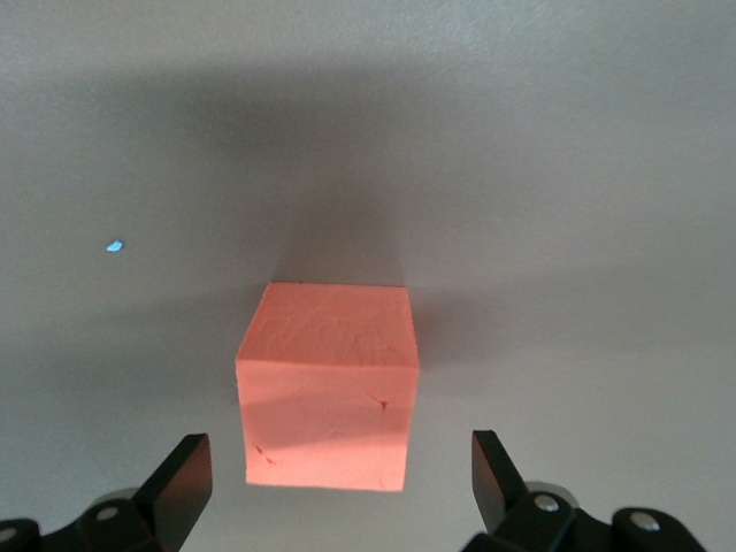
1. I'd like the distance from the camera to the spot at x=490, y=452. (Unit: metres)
~0.131 m
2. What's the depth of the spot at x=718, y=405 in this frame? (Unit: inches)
~9.1 in
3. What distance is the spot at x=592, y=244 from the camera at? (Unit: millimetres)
~194 mm
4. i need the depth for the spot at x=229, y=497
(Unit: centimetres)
~26.4 cm
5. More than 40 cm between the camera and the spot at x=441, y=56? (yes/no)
no
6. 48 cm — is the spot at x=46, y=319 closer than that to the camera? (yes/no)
yes
